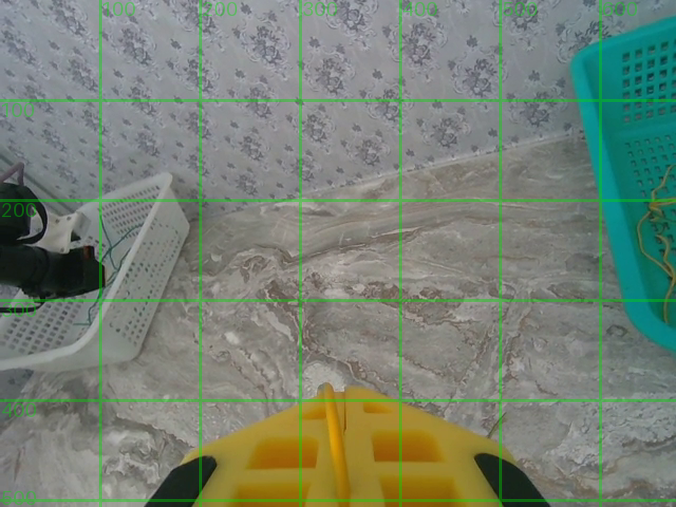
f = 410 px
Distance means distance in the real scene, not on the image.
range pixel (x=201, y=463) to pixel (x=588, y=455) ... 343mm.
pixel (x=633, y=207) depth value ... 408mm.
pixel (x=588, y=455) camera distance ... 307mm.
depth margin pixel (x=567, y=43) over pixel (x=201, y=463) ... 386mm.
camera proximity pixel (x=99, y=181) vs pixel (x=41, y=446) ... Pixel (x=41, y=446).
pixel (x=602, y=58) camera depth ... 423mm.
